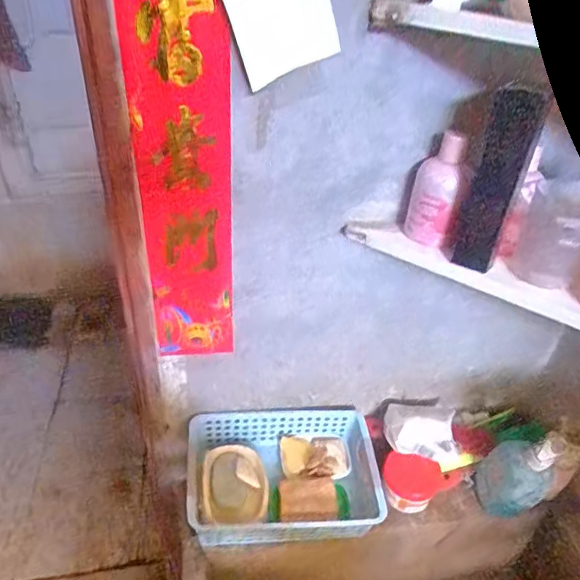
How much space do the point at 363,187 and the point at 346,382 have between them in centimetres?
33.0

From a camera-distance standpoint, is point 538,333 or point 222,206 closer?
point 222,206

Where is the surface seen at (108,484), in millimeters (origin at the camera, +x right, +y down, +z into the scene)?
(-518, 556, 1489)

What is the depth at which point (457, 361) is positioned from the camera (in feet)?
2.650

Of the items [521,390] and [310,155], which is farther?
[521,390]

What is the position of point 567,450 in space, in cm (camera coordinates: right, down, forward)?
(38.0, 22.0, 71.2)

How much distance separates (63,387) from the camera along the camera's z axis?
171.5cm

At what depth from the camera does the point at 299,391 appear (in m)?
0.797

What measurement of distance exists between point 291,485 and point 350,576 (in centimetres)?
18.5

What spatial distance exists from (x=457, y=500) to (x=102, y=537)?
3.504ft

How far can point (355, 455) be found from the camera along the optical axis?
0.802 metres

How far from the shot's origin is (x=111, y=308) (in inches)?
71.10

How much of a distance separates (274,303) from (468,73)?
1.147 ft

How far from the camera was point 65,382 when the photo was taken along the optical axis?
1729 mm

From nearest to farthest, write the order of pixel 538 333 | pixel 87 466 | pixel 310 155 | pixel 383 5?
pixel 383 5, pixel 310 155, pixel 538 333, pixel 87 466

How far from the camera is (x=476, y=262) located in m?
0.545

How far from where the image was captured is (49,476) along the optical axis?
5.155ft

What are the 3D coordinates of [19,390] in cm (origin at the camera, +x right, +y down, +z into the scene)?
(-89.3, 33.3, 171.7)

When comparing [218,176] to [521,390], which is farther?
[521,390]

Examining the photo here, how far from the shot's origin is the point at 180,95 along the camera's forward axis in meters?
0.556

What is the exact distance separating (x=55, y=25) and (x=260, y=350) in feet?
3.932

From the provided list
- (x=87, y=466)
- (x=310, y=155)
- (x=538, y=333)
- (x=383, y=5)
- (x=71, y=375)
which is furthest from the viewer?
(x=71, y=375)

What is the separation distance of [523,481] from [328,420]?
0.283 meters
